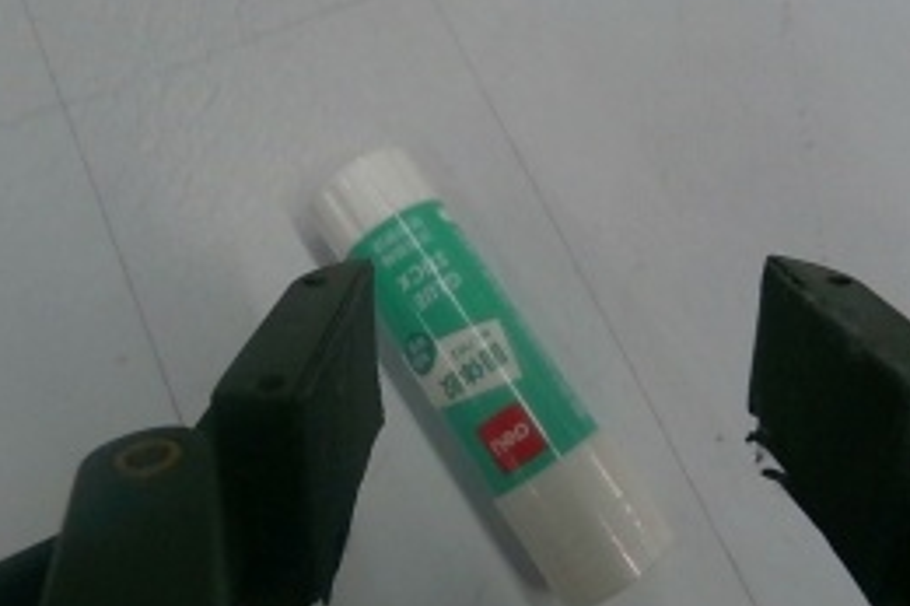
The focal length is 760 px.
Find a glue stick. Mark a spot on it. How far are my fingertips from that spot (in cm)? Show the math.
Where the fingertips would meet: pixel (559, 316), depth ≈ 11.2 cm
Glue stick: pixel (579, 513), depth ≈ 14.4 cm
Forward = object depth − fingertip depth = 14.4 − 11.2 = 3.2 cm
Right of the fingertips ≈ 0.6 cm
Down from the fingertips ≈ 3.9 cm
Distance = √(forward² + right² + down²) = √(3.2² + 0.6² + 3.9²) = 5.1 cm
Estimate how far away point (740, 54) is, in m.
0.20
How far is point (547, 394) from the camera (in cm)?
14.9
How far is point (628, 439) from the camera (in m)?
0.17
